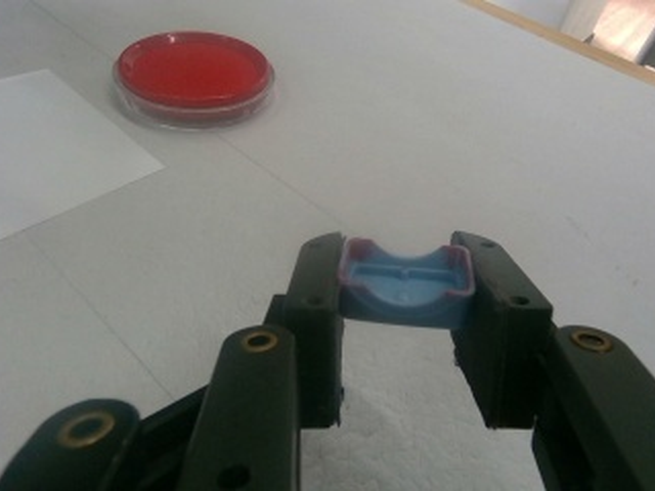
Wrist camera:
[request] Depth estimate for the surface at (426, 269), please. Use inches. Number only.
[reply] 3.1
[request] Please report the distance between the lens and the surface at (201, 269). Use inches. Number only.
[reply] 6.5
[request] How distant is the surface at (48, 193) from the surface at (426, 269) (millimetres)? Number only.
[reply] 168
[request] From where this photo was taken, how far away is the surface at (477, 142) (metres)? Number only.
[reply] 0.244
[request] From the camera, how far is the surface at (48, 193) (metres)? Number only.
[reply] 0.183
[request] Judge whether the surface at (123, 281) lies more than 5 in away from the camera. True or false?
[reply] True.
